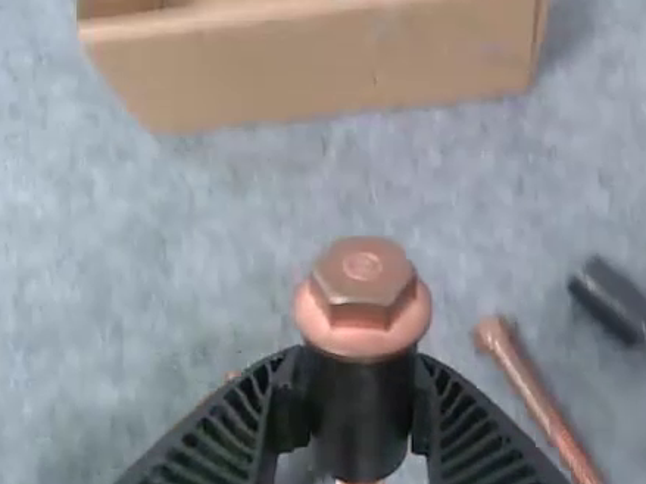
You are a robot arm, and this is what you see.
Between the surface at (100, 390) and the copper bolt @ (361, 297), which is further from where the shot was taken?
surface at (100, 390)
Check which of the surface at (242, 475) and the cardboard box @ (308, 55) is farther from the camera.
cardboard box @ (308, 55)
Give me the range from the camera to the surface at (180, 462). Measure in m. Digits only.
0.099
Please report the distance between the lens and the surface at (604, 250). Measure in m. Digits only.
0.264
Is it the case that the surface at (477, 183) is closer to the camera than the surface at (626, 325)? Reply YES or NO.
NO
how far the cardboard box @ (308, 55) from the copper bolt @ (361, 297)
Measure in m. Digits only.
0.195
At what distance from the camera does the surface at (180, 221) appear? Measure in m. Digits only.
0.317
